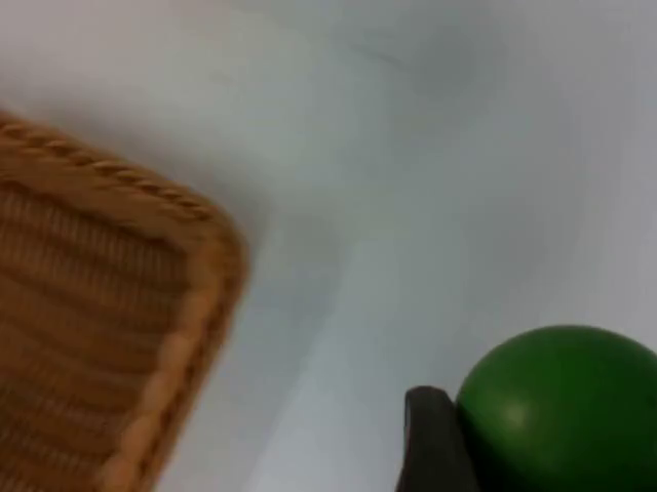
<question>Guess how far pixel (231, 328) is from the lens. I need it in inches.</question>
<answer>13.8 in</answer>
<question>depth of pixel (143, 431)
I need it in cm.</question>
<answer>32.7 cm</answer>
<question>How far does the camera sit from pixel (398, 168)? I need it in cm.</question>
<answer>35.8 cm</answer>
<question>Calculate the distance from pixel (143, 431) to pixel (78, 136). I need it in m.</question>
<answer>0.167 m</answer>
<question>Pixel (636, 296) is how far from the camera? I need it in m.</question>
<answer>0.357 m</answer>
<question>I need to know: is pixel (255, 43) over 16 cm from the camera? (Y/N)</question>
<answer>Y</answer>
